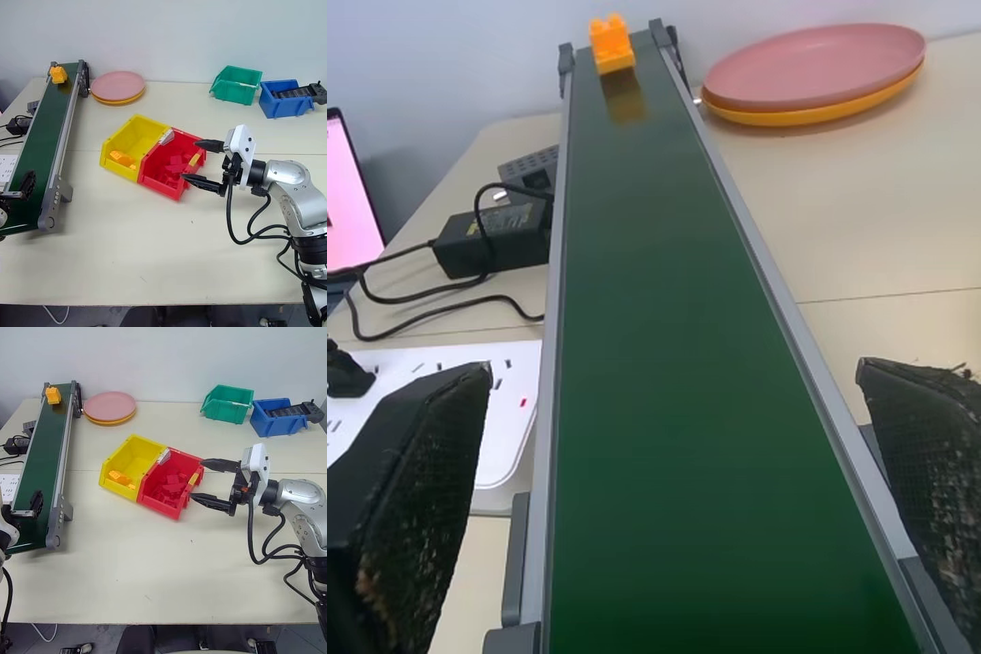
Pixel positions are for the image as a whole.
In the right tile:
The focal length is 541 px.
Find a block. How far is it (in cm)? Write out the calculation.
Pixel: (612, 41)
Opposite edges: (593, 49), (628, 39)
Apparent size = sqrt((628 - 593)**2 + (49 - 39)**2) = 36 px
Actual size ~ 3.4 cm
Depth = focal length * actual size / apparent size = 541 * 3.4 / 36 = 51.1 cm
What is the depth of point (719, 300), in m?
0.205
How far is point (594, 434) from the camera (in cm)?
17.0
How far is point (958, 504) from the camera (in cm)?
7.2
